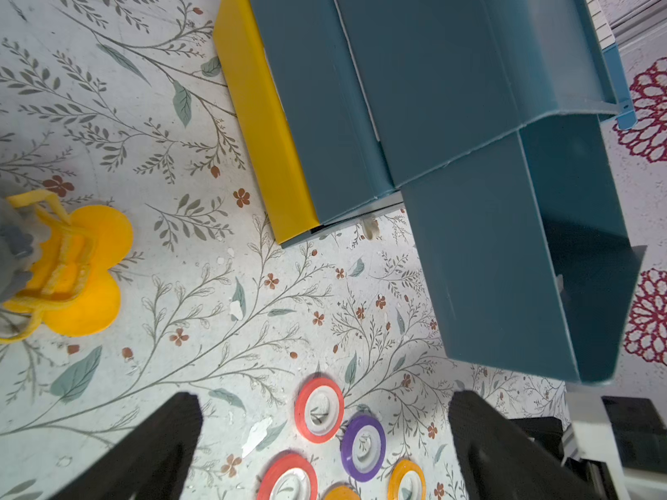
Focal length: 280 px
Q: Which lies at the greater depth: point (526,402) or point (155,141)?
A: Probably point (526,402).
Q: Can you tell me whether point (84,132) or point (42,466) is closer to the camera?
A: point (42,466)
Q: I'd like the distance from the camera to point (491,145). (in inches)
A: I'd estimate 4.5 inches.
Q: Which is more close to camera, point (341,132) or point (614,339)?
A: The closer one is point (614,339).
